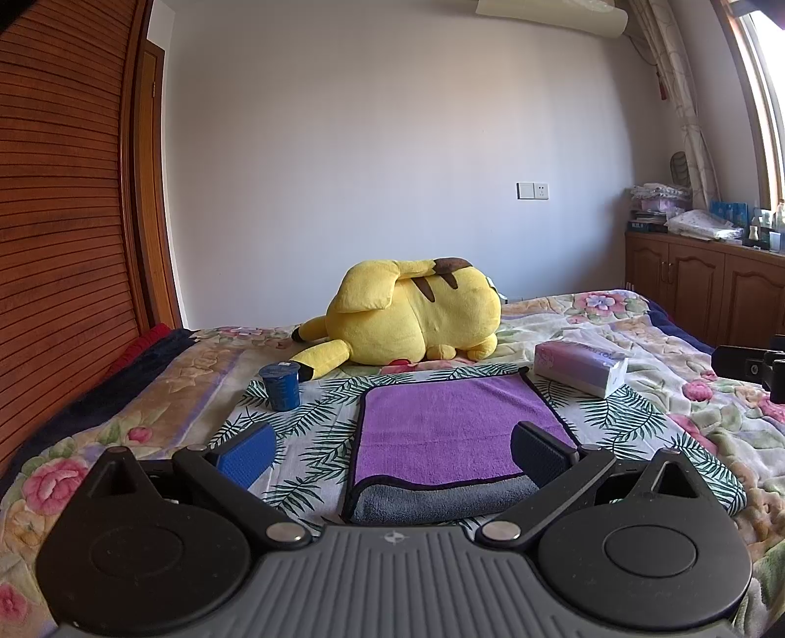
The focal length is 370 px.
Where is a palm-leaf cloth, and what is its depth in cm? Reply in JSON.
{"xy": [314, 431], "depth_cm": 47.8}
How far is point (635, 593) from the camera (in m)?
0.037
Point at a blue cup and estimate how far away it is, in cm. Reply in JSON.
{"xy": [281, 387], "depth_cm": 52.0}
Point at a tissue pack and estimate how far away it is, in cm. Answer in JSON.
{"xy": [581, 368], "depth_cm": 51.2}
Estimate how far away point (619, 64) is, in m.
1.304
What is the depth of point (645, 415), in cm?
42.5
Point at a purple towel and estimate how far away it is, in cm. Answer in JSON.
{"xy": [441, 431], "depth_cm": 45.1}
